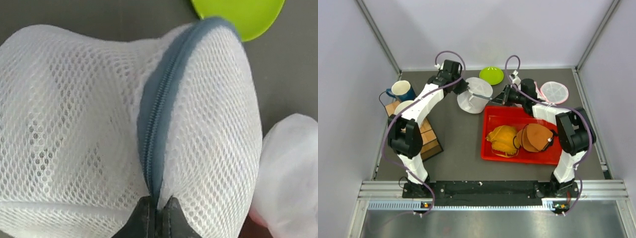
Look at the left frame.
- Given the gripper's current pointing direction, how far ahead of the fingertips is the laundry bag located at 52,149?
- 0.026 m
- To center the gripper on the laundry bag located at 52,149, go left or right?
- left
